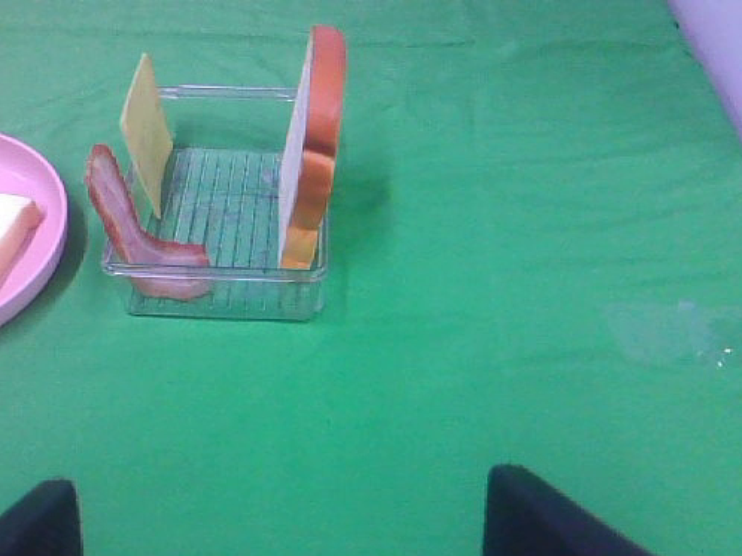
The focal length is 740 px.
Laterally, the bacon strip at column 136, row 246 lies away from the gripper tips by 7.7 cm to the left.
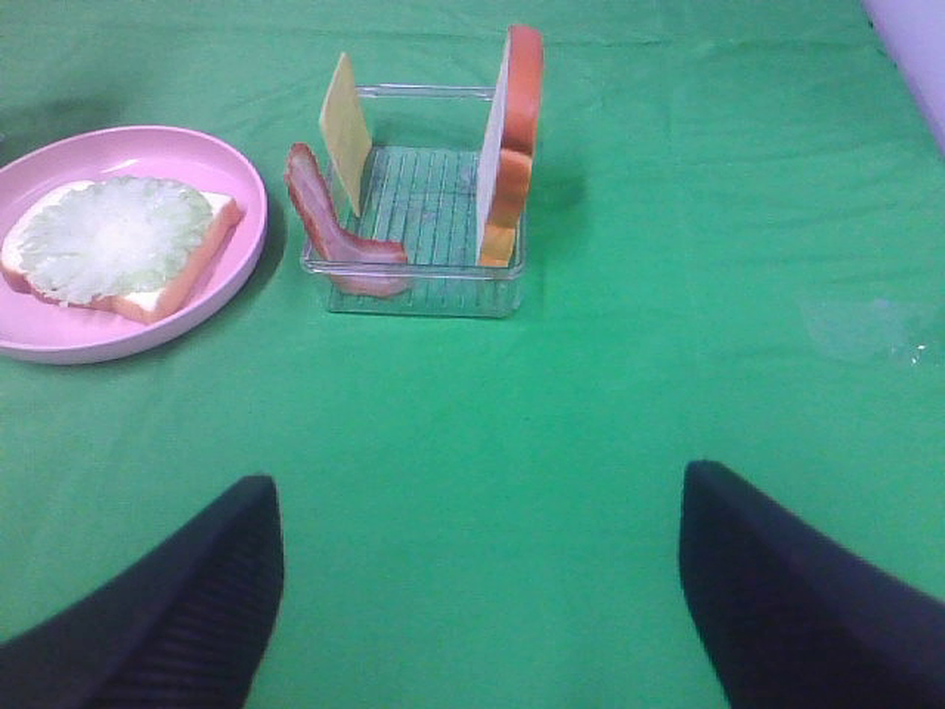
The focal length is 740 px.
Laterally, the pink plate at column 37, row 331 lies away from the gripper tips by 25.7 cm to the left.
